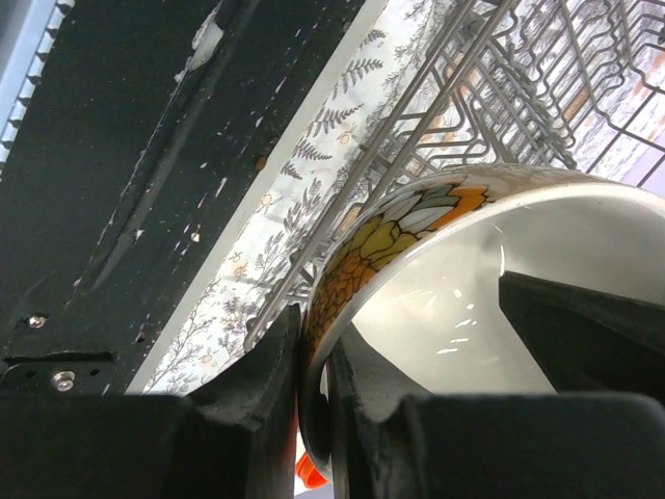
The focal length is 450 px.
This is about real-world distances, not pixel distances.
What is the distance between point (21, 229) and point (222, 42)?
142 mm

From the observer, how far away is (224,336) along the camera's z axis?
38.6 cm

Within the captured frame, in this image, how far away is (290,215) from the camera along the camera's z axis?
0.35m

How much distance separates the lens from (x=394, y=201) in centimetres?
12.2

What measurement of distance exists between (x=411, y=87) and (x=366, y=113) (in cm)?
4.0

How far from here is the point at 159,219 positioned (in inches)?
10.83

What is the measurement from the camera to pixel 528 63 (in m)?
0.41

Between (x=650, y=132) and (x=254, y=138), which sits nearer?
(x=254, y=138)

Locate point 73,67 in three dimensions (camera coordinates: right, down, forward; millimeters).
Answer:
(-116, -82, 197)

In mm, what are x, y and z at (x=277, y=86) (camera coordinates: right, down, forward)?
(-33, -99, 272)

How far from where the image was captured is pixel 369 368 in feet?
0.29

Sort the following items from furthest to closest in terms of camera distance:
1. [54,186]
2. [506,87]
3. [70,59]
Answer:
[506,87] → [54,186] → [70,59]

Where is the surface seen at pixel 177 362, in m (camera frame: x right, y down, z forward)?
(-0.130, 0.094, 0.369)

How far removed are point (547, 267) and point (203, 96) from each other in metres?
0.19

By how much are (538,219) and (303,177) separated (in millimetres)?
210

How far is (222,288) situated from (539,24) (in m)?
0.35

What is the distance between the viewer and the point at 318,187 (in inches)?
13.66

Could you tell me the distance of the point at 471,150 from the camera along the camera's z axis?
0.45 meters

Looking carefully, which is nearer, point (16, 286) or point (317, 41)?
point (16, 286)

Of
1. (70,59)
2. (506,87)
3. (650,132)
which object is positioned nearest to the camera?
(70,59)

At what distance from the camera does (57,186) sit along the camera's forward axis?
0.22m

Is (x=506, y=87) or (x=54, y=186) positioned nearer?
(x=54, y=186)

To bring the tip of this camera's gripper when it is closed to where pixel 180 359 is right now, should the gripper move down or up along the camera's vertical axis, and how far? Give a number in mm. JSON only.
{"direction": "down", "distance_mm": 71}

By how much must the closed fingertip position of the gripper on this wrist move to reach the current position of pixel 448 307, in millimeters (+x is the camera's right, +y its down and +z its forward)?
(50, 2, 21)

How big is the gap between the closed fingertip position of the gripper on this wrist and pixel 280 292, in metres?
0.25

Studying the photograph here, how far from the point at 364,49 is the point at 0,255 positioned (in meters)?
0.24

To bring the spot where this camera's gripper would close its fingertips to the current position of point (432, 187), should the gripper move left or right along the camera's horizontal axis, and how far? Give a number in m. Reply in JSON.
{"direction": "right", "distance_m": 0.032}
